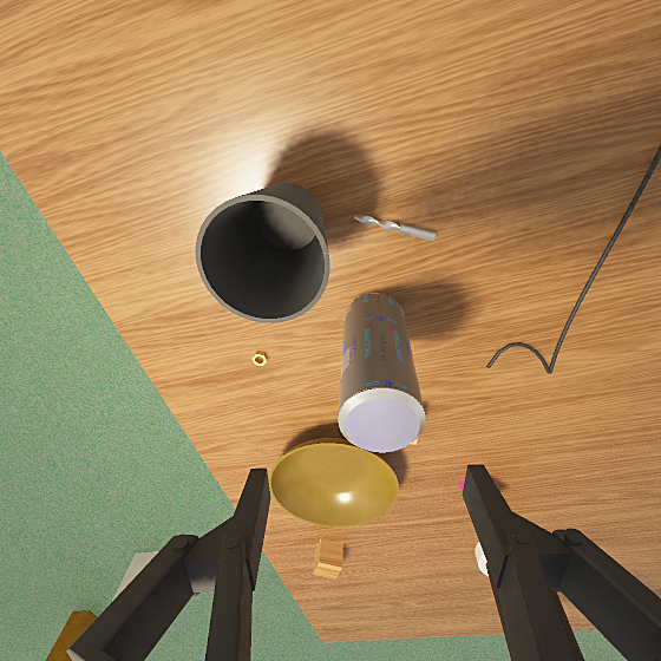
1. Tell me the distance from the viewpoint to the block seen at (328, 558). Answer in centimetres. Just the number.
51.0
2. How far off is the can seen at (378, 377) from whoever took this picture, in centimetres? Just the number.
22.8
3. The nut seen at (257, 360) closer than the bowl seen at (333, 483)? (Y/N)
Y
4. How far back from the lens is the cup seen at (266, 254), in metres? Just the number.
0.295
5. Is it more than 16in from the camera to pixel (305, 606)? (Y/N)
Y
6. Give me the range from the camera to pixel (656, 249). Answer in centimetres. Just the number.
29.7
